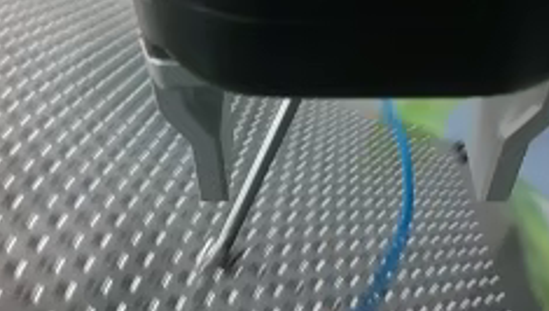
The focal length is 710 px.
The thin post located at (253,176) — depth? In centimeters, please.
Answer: approximately 32.0 centimetres
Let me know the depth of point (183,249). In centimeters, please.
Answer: approximately 32.9 centimetres
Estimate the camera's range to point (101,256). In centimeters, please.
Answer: approximately 29.7 centimetres
